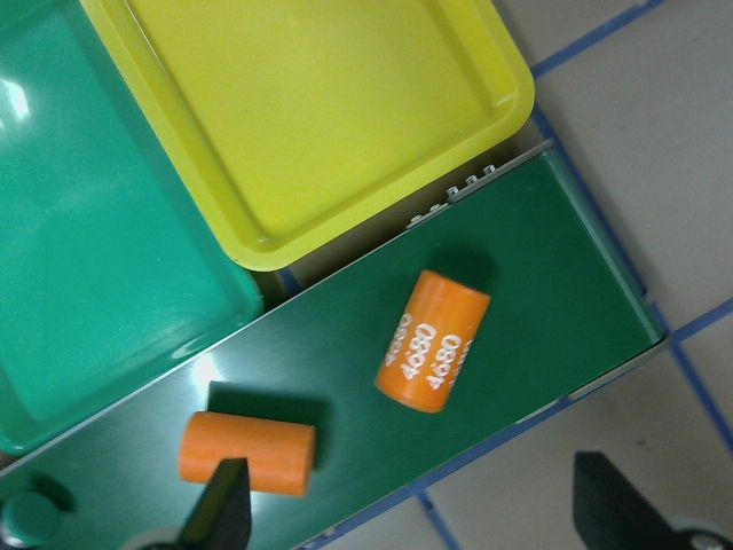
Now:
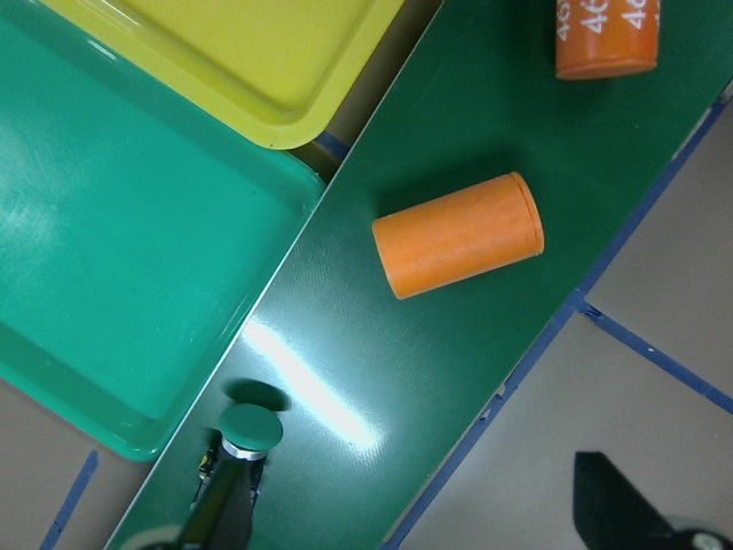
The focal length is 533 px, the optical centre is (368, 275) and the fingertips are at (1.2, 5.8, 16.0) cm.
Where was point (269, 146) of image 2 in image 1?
[235, 259]
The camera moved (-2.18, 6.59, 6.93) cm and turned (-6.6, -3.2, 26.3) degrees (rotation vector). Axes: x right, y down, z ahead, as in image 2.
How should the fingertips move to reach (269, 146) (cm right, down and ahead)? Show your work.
Same point in image 1: (235, 259)
Lens distortion: small
Corrected for the turn = (235, 259) rotated by (6.6, 3.2, -26.3) degrees = (258, 253)
Shift in y = 253 - 146 = 107 px
Pixels from centre = 253 - 275 = -22 px
Depth = (focal length × move down - pixels from centre × move ahead) / shift = (533 × 6.59 - (-22) × 6.93) / 107 = (3512.47 - (-152.46)) / 107 = 3664.93 / 107 = 34.3 cm
Right of the camera = (x - centre x) × depth / focal length = (269 - 368) × 34.3 / 533 = -6.4 cm
Down from the camera = (y - centre y) × depth / focal length = (146 - 275) × 34.3 / 533 = -8.3 cm
From the fingertips = (right, down, depth) - fingertips = (-6.4, -8.3, 34.3) - (1.2, 5.8, 16.0) = (-7.6, -14.1, 18.3) cm
Between the fingers? no
